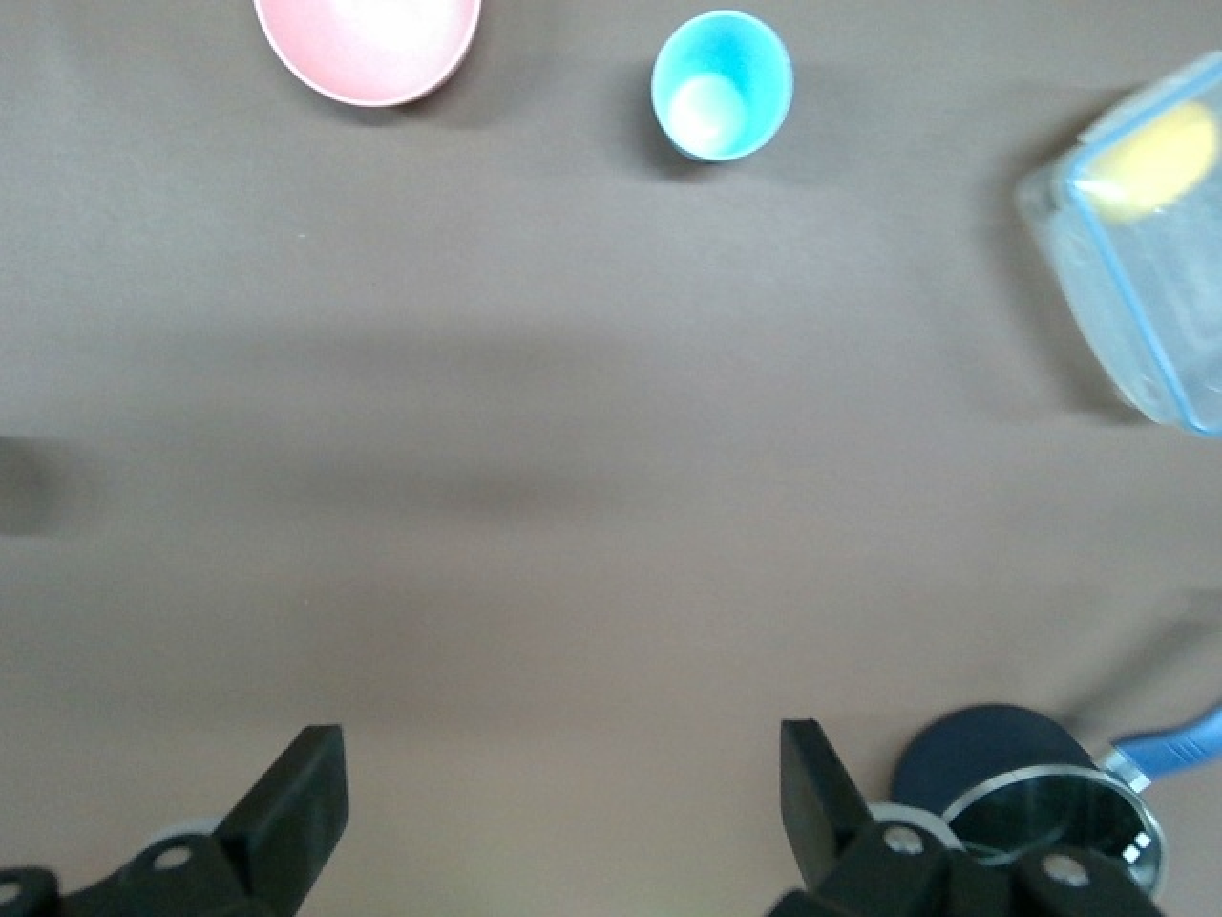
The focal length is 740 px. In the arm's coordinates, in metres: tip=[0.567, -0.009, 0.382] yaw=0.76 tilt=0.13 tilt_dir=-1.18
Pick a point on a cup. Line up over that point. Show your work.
Cup: pixel (722, 71)
Going straight down, the gripper lands at: (619, 418)
Gap right in the picture ≈ 0.070 m
Gap up in the picture ≈ 0.227 m
Picture right, in the arm's axes = (cos(yaw), sin(yaw)) = (cos(0.76), sin(0.76)) = (0.725, 0.689)
Picture up, in the arm's axes = (-sin(yaw), cos(yaw)) = (-0.689, 0.725)
Move = gap right × picture right + gap up × picture up = 0.070 × (0.725, 0.689) + 0.227 × (-0.689, 0.725) = (-0.106, 0.213) m
Target = tip + move = (0.567, -0.009) + (-0.106, 0.213) = (0.461, 0.204) m
Distance to move = √((-0.106)² + 0.213²) = 0.238 m
Lined up already (within 0.02 m)? 0.238 ≥ 0.02, so no
